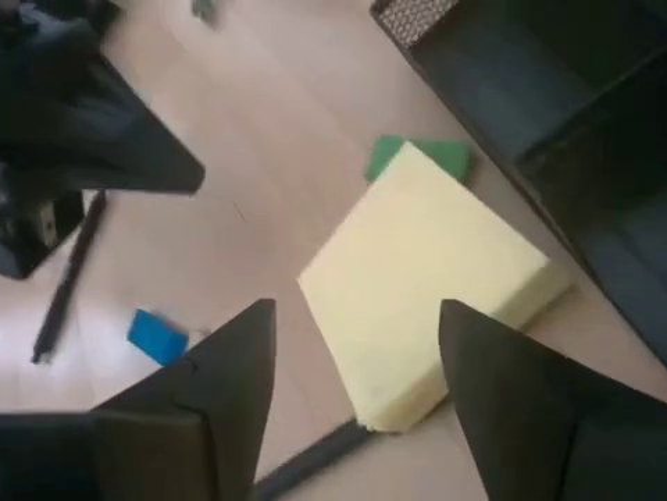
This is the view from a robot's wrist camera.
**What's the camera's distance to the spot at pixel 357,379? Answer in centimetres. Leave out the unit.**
15.9

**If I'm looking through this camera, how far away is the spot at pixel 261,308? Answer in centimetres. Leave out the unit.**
9.5

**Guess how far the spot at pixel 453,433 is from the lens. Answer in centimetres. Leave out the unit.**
15.7

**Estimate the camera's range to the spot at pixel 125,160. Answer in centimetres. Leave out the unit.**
18.1

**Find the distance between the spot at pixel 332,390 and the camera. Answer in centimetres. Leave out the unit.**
19.1

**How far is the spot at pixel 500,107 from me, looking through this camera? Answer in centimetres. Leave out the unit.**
17.5

